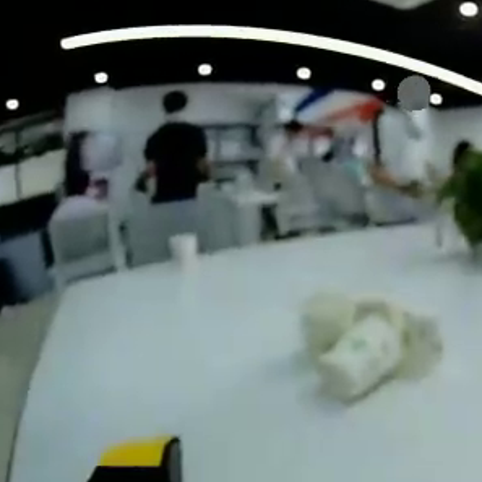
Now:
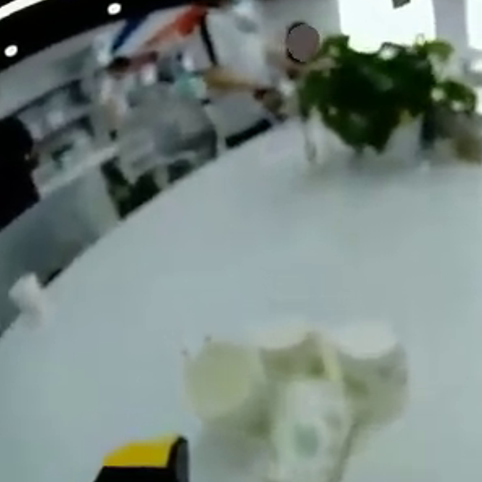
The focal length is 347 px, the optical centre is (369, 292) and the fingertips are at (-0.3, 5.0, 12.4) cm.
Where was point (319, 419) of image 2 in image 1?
[374, 340]
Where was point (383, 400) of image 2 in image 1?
[419, 357]
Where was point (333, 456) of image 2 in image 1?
[374, 371]
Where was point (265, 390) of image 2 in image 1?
[346, 324]
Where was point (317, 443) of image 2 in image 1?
[366, 349]
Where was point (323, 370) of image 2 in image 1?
[389, 319]
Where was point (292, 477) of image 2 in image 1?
[340, 363]
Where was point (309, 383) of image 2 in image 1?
[377, 323]
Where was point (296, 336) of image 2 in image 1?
[381, 299]
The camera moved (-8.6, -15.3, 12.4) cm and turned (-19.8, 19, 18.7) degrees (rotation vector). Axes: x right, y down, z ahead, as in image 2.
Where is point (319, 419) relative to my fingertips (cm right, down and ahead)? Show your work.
In image 1: (374, 340)
Lens distortion: small
Corrected for the turn = (374, 340) rotated by (19.8, -19, -18.7) degrees = (251, 235)
Shift in y = 235 - 419 = -184 px
Pixels from centre = 235 - 292 = -57 px
Depth = (focal length * move down - pixels from centre * move ahead) / shift = (347 * (-15.3) - (-57) * 12.4) / (-184) = (-5309.1 - (-706.8)) / (-184) = -4602.3 / (-184) = 25.0 cm
Right of the camera ≈ -3.8 cm
Down from the camera ≈ 9.7 cm
Offset = (right, down, depth) - fingertips = (-3.8, 9.7, 25.0) - (-0.3, 5.0, 12.4) = (-3.5, 4.7, 12.6) cm
Between the fingers? no
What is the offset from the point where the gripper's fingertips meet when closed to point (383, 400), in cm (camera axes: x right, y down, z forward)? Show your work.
In image 1: (419, 357)
Lens distortion: small
Corrected for the turn = (419, 357) rotated by (19.8, -19, -18.7) degrees = (302, 236)
Shift in y = 236 - 400 = -164 px
Pixels from centre = 236 - 292 = -56 px
Depth = (focal length * move down - pixels from centre * move ahead) / shift = (347 * (-15.3) - (-56) * 12.4) / (-164) = (-5309.1 - (-694.4)) / (-164) = -4614.7 / (-164) = 28.1 cm
Right of the camera ≈ 1.2 cm
Down from the camera ≈ 9.1 cm
Offset = (right, down, depth) - fingertips = (1.2, 9.1, 28.1) - (-0.3, 5.0, 12.4) = (1.5, 4.1, 15.7) cm
Between the fingers? no
